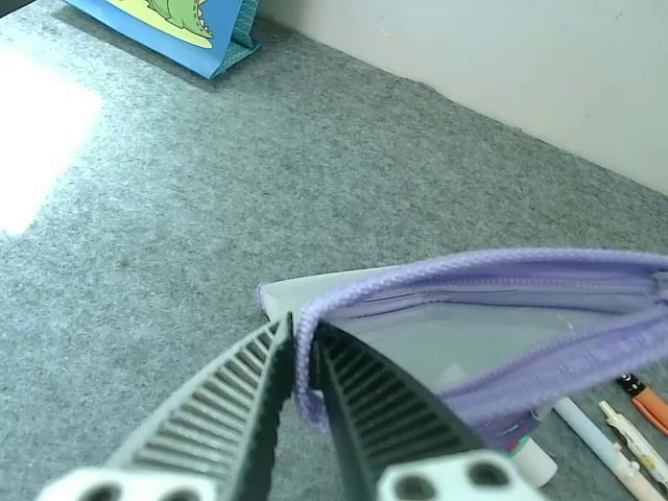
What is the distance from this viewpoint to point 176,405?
0.315 ft

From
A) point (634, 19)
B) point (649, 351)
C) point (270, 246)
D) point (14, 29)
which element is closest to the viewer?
point (649, 351)

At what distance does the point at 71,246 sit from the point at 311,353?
0.823 feet

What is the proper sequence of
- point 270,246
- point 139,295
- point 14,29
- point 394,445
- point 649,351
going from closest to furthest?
1. point 394,445
2. point 649,351
3. point 139,295
4. point 270,246
5. point 14,29

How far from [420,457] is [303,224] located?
11.25 inches

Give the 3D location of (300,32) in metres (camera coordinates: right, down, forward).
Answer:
(-0.035, -0.237, 0.516)

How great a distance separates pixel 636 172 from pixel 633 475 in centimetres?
30.9

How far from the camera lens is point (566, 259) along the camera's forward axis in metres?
0.150

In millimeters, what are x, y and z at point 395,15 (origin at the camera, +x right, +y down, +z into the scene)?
(62, -231, 465)

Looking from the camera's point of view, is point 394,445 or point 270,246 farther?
point 270,246

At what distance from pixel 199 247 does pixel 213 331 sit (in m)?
0.066

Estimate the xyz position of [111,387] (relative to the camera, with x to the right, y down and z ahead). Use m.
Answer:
(-0.124, 0.077, 0.265)

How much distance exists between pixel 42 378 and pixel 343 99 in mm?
342

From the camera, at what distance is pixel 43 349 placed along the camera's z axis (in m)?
0.270

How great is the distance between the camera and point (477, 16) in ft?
1.432

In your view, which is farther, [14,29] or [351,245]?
[14,29]

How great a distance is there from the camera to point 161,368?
10.88 inches

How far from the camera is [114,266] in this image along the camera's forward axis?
12.18 inches

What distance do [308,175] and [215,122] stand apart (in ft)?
0.314

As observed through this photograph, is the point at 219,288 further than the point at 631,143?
No

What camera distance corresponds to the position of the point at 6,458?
0.235 metres

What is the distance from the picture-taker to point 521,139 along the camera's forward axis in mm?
479

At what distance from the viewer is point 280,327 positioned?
13.3 cm
